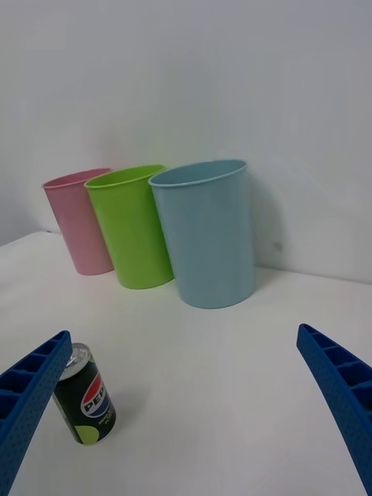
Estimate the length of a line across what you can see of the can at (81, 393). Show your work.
Physical span ~ 5.1 cm
Opposite edges: (57, 404), (104, 385)
Span in the image = sqrt((104 - 57)**2 + (404 - 385)**2) = 51 px
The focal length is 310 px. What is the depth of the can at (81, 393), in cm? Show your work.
Distance from the camera = focal length * physical span / span in the image = 310 * 5.1 / 51 = 31.0 cm
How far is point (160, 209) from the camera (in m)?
0.49
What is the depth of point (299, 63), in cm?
43.7
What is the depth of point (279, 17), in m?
0.43
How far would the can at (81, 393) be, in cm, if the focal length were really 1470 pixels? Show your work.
Distance from the camera = focal length * physical span / span in the image = 1470 * 5.1 / 51 = 147.0 cm
